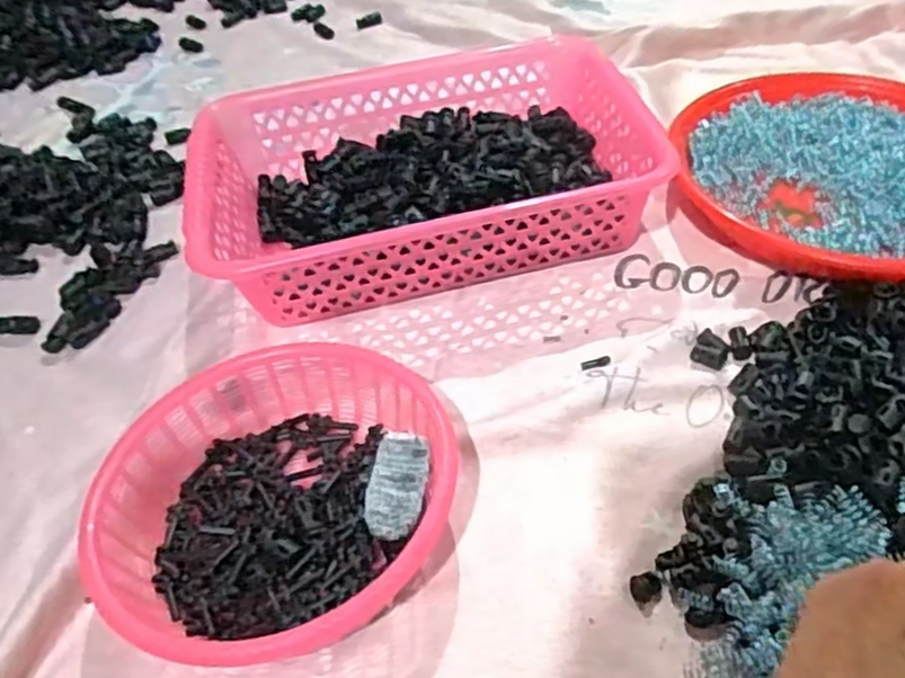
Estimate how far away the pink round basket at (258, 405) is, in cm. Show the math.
Opposite edges: (81, 508), (452, 508)
Real size ≈ 18.3 cm
Apparent size = 452 - 81 = 371 px
Focal length ≈ 780 px
Depth = focal length × real size / apparent size = 780 × 18.3 / 371 = 38.5 cm
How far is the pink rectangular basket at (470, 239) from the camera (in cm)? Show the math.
Opposite edges: (183, 251), (677, 153)
Real size ≈ 36.0 cm
Apparent size = √((677 - 183)² + (251 - 153)²) = 504 px
Depth = focal length × real size / apparent size = 780 × 36.0 / 504 = 55.7 cm
